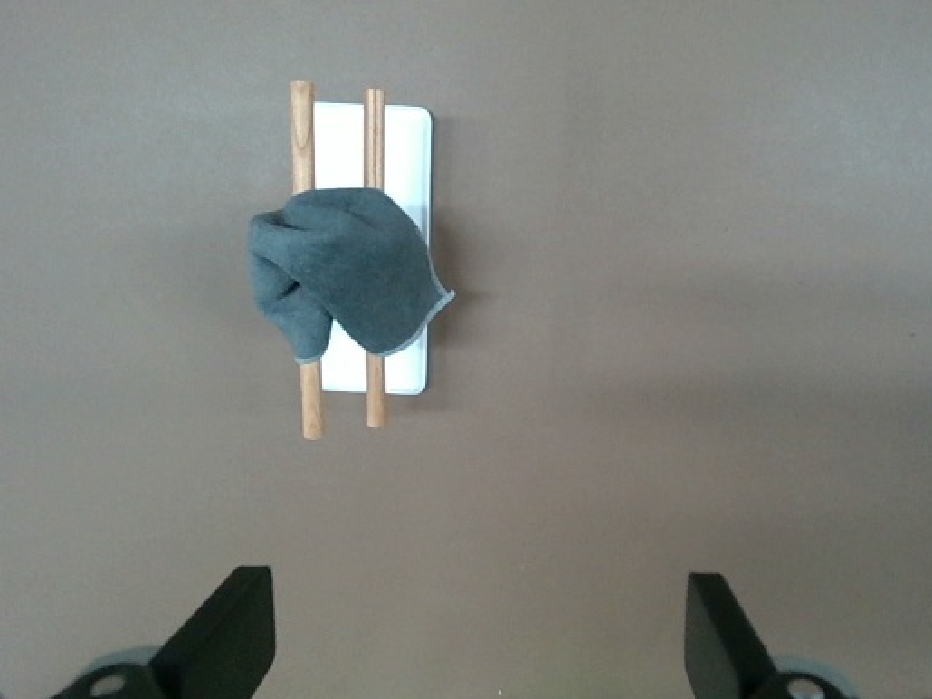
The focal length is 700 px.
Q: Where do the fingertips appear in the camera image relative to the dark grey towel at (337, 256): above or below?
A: Below
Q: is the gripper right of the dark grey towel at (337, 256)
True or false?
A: True
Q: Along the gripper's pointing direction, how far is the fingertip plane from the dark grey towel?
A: Approximately 27.8 cm
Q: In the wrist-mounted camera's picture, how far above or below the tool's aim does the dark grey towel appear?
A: 9.4 cm up
